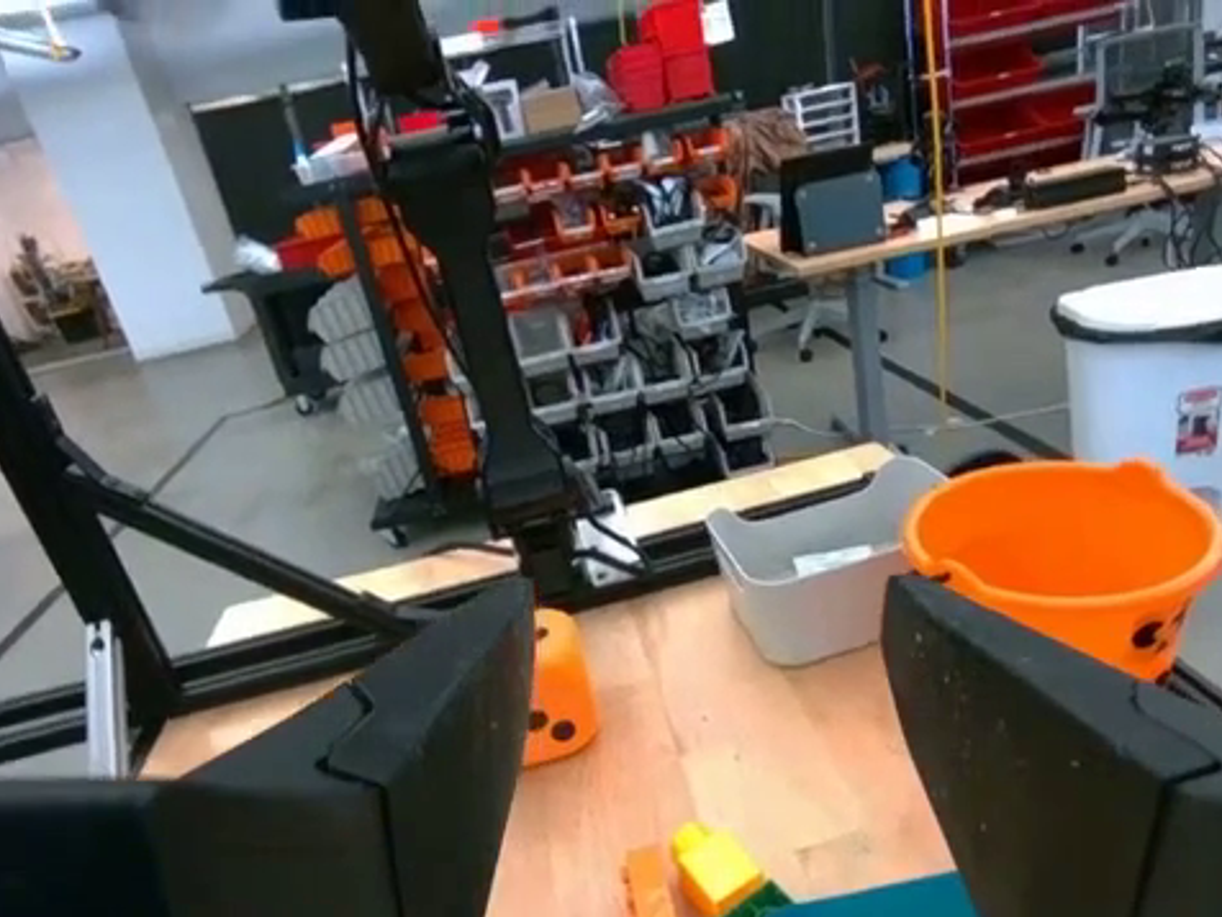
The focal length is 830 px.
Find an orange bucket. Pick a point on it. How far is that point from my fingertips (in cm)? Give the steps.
Where the fingertips would meet: pixel (705, 608), depth ≈ 10.9 cm
Orange bucket: pixel (1074, 556), depth ≈ 53.9 cm
Forward = object depth − fingertip depth = 53.9 − 10.9 = 43.0 cm
Right of the fingertips ≈ 28.4 cm
Down from the fingertips ≈ 3.9 cm
Straight-line distance = √(forward² + right² + down²) = √(43.0² + 28.4² + 3.9²) = 51.7 cm
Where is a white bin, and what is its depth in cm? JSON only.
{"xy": [830, 579], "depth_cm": 58.2}
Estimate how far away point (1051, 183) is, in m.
2.31
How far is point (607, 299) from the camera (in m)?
2.29
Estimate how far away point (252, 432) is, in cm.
424.9
